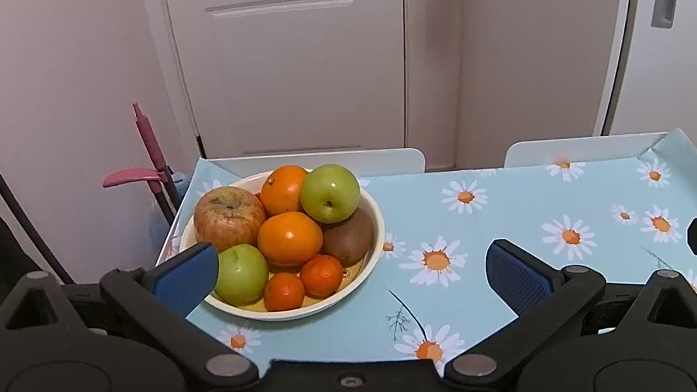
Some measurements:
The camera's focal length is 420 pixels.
Find the depth of the kiwi at pixel (346,241).
[a] 379 mm
[b] 803 mm
[a] 379 mm
For a 20 mm opening, is the fruit at pixel (330,190) narrow enough?
[a] Yes
[b] No
[b] No
Quick check: how far is the bowl at pixel (259,311) from the fruit at pixel (330,190)?
[a] 1072 mm
[b] 526 mm
[c] 127 mm
[d] 258 mm
[c] 127 mm
